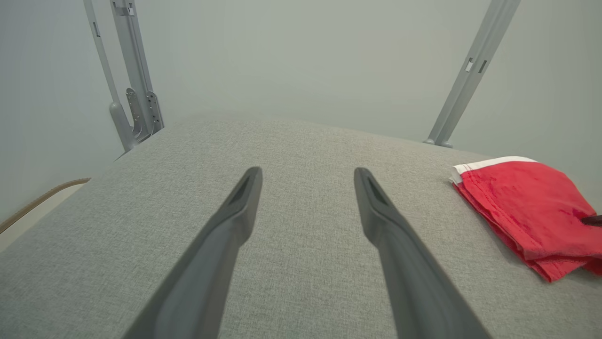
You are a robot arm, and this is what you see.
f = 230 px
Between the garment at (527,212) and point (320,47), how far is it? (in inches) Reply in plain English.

Taking depth into account, point (320,47) and the garment at (527,212) are 23.1 inches apart.

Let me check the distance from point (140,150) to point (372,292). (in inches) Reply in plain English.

The estimated distance from point (372,292) to point (140,150) is 14.2 inches.

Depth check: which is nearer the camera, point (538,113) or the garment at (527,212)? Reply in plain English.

Comparing point (538,113) with the garment at (527,212), the nearer to the camera is the garment at (527,212).

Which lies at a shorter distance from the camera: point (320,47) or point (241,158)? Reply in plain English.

Weighing point (320,47) against point (241,158) for camera distance, the nearer is point (241,158).

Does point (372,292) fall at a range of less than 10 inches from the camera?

Yep.

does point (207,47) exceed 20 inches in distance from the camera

Yep.

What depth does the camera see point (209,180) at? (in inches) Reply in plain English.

In camera coordinates, point (209,180) has a depth of 11.0 inches.

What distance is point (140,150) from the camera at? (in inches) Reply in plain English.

In camera coordinates, point (140,150) has a depth of 13.4 inches.

